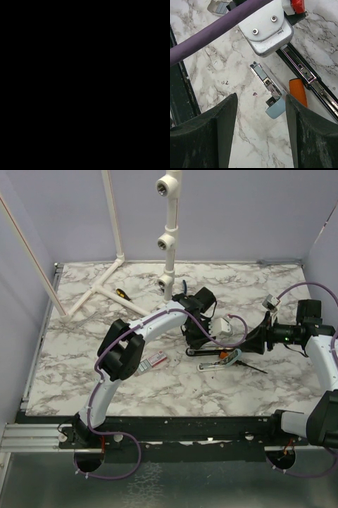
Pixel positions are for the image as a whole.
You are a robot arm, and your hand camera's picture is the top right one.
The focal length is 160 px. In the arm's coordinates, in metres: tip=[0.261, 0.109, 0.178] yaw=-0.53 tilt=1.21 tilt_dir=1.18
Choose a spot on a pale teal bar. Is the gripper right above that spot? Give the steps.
Pale teal bar: pixel (275, 109)
Where the gripper would land: (278, 106)
Gap right in the picture ≈ -0.004 m
Gap up in the picture ≈ -0.005 m
Picture right, in the arm's axes = (cos(yaw), sin(yaw)) = (cos(-0.53), sin(-0.53)) = (0.863, -0.506)
Picture up, in the arm's axes = (-sin(yaw), cos(yaw)) = (0.506, 0.863)
Move = gap right × picture right + gap up × picture up = -0.004 × (0.863, -0.506) + (-0.005) × (0.506, 0.863) = (-0.006, -0.002) m
New position = tip + move = (0.261, 0.109) + (-0.006, -0.002) = (0.255, 0.107) m
Distance to move = √((-0.006)² + (-0.002)²) = 0.006 m
Lined up (within 0.02 m)? 0.006 < 0.02, so yes
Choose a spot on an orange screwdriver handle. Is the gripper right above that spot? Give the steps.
Orange screwdriver handle: pixel (298, 93)
Where the gripper would land: (278, 106)
Gap right in the picture ≈ 0.011 m
Gap up in the picture ≈ 0.032 m
Picture right, in the arm's axes = (cos(yaw), sin(yaw)) = (cos(-0.53), sin(-0.53)) = (0.863, -0.506)
Picture up, in the arm's axes = (-sin(yaw), cos(yaw)) = (0.506, 0.863)
Move = gap right × picture right + gap up × picture up = 0.011 × (0.863, -0.506) + 0.032 × (0.506, 0.863) = (0.026, 0.022) m
New position = tip + move = (0.261, 0.109) + (0.026, 0.022) = (0.287, 0.131) m
Distance to move = √(0.026² + 0.022²) = 0.034 m
Lined up (within 0.02 m)? 0.034 ≥ 0.02, so no
